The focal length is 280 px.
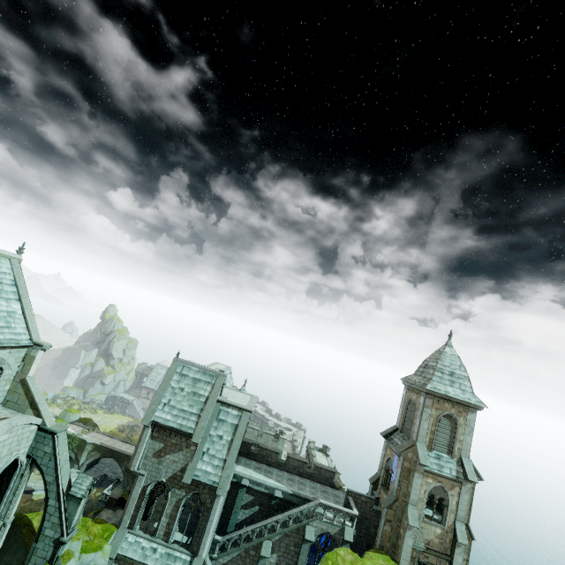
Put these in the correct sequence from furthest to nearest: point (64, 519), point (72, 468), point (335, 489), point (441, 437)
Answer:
point (72, 468), point (335, 489), point (441, 437), point (64, 519)

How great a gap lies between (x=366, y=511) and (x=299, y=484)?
6715 millimetres

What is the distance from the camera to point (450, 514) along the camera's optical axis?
24.3 meters

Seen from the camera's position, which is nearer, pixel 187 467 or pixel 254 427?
pixel 187 467

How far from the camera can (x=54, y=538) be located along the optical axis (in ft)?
62.6

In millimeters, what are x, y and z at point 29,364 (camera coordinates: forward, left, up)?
(21344, 19109, -6170)

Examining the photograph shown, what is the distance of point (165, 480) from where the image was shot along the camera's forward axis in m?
24.6

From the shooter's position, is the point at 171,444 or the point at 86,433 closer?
the point at 171,444

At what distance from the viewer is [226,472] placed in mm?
24750

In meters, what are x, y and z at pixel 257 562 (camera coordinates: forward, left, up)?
(23.98, 2.14, -23.80)

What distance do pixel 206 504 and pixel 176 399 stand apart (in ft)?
29.8

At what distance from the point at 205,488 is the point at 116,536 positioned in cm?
770

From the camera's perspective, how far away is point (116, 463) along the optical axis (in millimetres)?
52500

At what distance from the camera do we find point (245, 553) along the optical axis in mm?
24109

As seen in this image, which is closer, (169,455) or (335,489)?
(169,455)

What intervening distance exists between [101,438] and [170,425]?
36.9 meters

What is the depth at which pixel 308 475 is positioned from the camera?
30.7m

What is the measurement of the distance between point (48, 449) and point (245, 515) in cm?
1801

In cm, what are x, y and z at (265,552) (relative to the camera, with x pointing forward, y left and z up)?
(2355, 143, -2248)

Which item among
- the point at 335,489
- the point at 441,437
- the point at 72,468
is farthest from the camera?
the point at 72,468

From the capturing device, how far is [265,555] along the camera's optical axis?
2334 centimetres

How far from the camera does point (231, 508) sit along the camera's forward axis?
27.0 metres

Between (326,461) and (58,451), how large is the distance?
40899 mm
